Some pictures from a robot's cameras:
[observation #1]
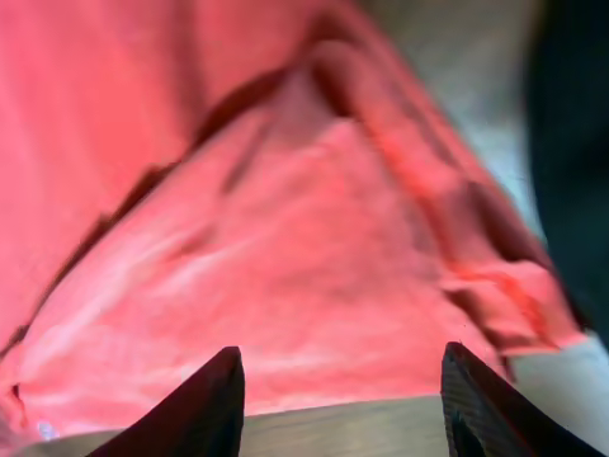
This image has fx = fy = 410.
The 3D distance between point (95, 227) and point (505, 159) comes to 199 mm.
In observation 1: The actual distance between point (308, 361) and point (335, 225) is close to 94 mm.
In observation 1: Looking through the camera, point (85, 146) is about 191 mm away.
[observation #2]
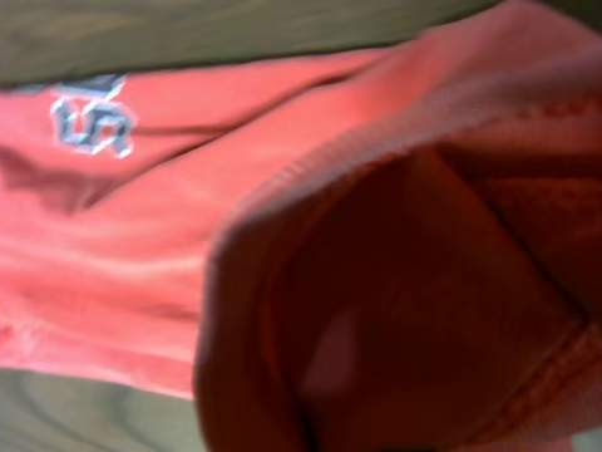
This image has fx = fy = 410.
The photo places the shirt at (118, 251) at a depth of 221 mm.
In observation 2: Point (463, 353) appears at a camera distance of 153 mm.
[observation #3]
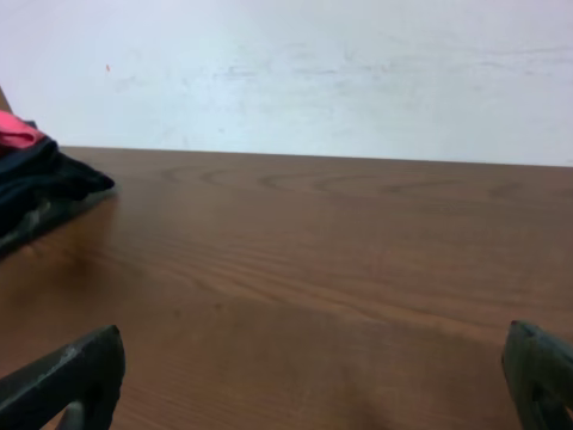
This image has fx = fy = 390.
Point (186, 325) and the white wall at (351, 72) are 424 mm apart.
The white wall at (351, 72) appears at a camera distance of 572 mm.
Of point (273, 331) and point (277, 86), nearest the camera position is point (273, 331).
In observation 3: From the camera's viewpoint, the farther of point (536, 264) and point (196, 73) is point (196, 73).
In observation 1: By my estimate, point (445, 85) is 115 mm from the camera.
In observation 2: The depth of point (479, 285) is 153 mm.
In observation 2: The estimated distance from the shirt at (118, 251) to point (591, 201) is 218 mm.
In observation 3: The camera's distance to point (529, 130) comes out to 507 mm.
